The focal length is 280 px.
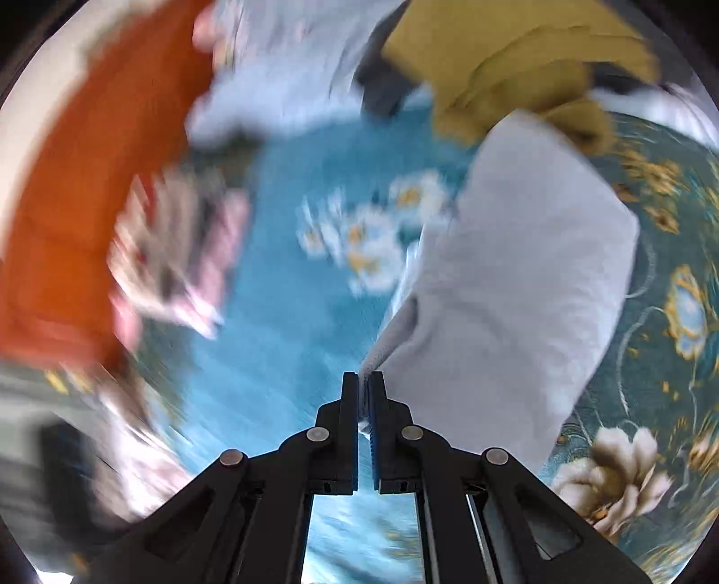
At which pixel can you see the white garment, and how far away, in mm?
(517,292), 182 mm

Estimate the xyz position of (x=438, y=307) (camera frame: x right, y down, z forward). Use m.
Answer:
(0.056, 0.001, 0.184)

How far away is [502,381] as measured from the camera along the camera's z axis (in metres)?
0.171

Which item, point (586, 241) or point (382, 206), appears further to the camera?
point (382, 206)

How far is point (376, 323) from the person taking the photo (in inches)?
10.85

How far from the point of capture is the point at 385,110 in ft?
1.012

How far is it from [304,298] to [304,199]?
0.146m

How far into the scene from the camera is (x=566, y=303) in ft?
0.546

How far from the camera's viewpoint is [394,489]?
6.5 centimetres

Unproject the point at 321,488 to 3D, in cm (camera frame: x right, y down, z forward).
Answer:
(-1.0, 5.2, 6.6)

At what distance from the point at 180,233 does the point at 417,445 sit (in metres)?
0.391

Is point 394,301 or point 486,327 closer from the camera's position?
point 486,327

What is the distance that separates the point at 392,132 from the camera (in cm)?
31.0

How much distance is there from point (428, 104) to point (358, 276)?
0.258 meters

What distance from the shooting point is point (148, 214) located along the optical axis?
283mm

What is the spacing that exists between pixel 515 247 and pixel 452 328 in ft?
0.277

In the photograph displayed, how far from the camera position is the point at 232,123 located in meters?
0.461

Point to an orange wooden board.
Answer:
(67, 180)

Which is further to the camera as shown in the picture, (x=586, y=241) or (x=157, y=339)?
(x=157, y=339)
